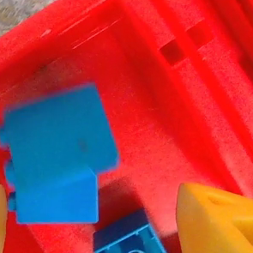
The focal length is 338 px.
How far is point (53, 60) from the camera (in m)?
0.185
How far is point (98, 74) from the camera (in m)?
0.185
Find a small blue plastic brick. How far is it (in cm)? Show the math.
Position in the image: (57, 163)
Endpoints: (48, 97), (74, 223)
Size in pixels = √((74 - 48)² + (223 - 97)²) = 129 px
Physical size ≈ 5.9 cm
Distance from the camera = focal length · physical size / size in pixels = 338 · 5.9 / 129 = 15.5 cm
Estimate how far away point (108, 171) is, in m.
0.187
